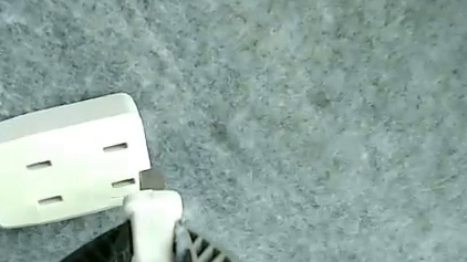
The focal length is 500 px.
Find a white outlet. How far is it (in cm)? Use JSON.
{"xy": [55, 159], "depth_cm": 14.1}
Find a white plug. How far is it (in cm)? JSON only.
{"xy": [154, 218], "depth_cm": 13.1}
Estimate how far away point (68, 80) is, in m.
0.153
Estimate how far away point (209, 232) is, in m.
0.194
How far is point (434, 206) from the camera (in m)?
0.223
